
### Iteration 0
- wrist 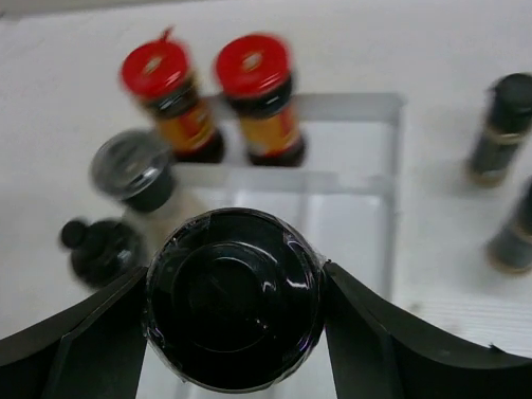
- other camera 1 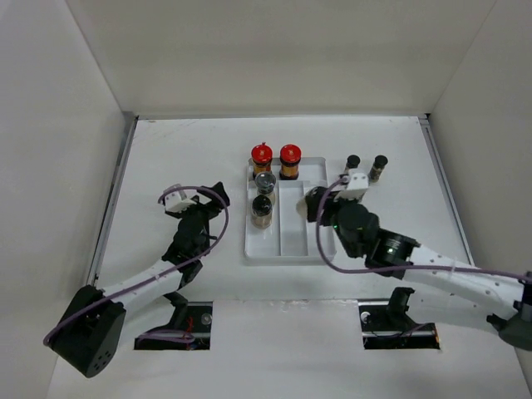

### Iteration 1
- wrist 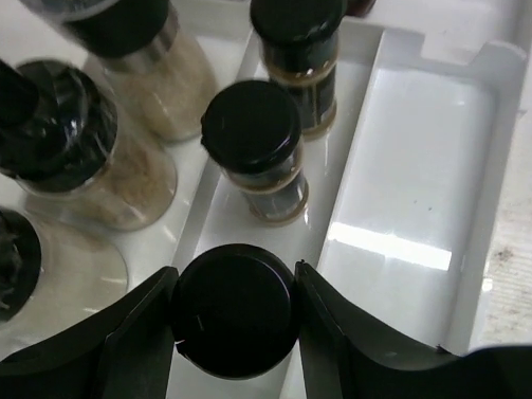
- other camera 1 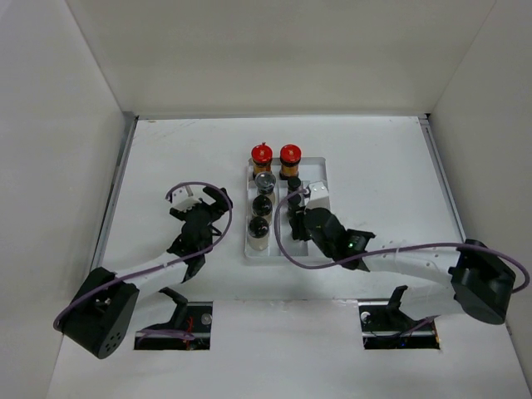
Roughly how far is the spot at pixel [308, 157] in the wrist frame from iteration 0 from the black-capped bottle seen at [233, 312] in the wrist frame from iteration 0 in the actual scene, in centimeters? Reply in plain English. 34.0cm
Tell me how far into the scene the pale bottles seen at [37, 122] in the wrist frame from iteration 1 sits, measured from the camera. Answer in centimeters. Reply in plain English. Roughly 16.9cm from the viewpoint.
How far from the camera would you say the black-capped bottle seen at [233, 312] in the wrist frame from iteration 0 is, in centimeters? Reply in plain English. Somewhere near 12.1cm.
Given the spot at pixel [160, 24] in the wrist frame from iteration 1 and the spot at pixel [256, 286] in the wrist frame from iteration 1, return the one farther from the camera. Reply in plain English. Probably the spot at pixel [160, 24] in the wrist frame from iteration 1.
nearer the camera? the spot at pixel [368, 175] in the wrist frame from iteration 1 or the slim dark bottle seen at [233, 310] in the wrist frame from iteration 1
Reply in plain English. The slim dark bottle seen at [233, 310] in the wrist frame from iteration 1, by the look of it.
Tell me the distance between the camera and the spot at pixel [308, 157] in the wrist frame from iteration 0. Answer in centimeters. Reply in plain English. Its depth is about 44.8cm.
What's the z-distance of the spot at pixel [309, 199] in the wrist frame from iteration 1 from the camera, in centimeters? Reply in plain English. That's 26.6cm.
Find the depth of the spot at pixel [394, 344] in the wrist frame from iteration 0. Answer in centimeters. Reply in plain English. Around 7.7cm.
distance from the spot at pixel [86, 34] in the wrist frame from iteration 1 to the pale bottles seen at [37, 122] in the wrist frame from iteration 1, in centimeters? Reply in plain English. Around 4.3cm, point to point.
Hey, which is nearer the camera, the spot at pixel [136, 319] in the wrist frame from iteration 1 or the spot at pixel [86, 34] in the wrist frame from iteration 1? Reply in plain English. Closer: the spot at pixel [136, 319] in the wrist frame from iteration 1
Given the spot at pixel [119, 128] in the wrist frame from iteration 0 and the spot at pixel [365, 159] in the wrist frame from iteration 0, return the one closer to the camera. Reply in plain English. It's the spot at pixel [365, 159] in the wrist frame from iteration 0.
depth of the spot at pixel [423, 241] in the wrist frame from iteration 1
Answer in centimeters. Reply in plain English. Roughly 25.0cm from the viewpoint.
